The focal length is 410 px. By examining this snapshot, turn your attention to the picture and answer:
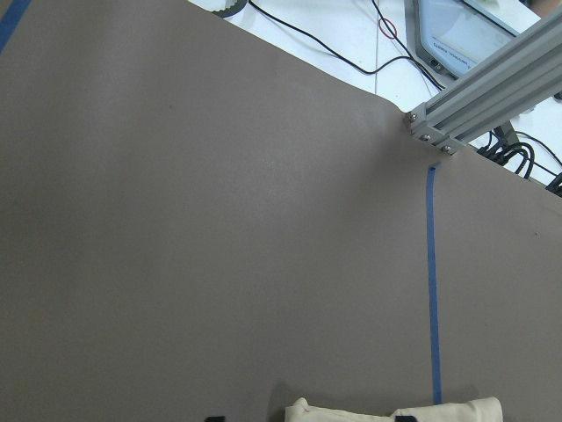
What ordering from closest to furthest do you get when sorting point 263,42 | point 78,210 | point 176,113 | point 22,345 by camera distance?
point 22,345, point 78,210, point 176,113, point 263,42

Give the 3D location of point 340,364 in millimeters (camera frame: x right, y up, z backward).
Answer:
(45, -116, -315)

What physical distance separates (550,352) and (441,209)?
0.649ft

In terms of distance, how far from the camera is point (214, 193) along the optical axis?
0.314 m

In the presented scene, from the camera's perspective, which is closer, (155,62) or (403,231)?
(155,62)

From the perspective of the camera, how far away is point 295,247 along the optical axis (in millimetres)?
332

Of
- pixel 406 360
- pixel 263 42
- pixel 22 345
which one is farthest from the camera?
pixel 263 42

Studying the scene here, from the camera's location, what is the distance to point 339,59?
61.1 cm

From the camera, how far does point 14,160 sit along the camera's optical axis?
0.254 metres

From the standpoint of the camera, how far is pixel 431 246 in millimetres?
411

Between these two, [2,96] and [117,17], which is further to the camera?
[117,17]

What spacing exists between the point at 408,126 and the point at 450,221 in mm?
114

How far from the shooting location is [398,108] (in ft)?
1.510

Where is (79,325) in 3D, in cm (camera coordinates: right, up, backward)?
(-11.9, -6.6, -24.0)

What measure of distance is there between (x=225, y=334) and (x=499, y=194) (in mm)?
393

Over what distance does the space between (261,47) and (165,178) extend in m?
0.175

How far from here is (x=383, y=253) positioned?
0.376 meters

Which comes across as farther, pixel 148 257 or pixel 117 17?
pixel 117 17

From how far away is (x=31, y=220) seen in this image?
9.75 inches

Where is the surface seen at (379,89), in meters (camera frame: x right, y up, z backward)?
(0.152, 0.192, -0.634)

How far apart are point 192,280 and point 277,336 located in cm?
7.5

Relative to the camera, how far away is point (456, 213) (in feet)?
1.471

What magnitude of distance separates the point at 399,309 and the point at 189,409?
19.9cm
